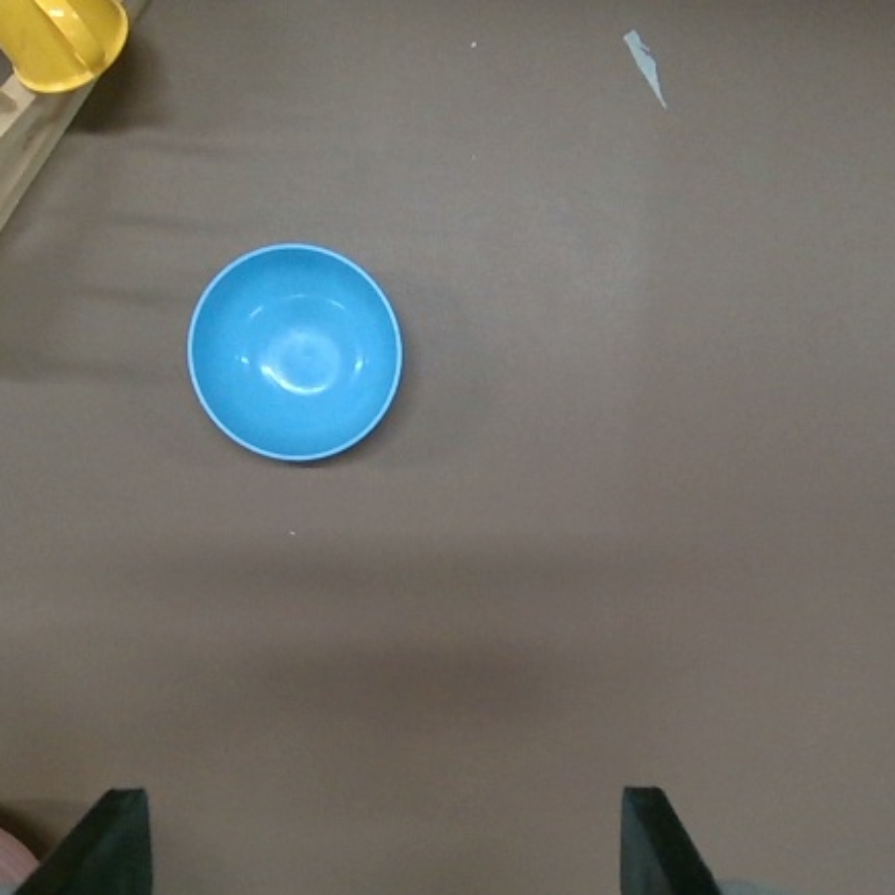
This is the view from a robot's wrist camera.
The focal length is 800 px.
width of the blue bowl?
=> 137 mm
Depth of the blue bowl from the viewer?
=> It's about 538 mm away.
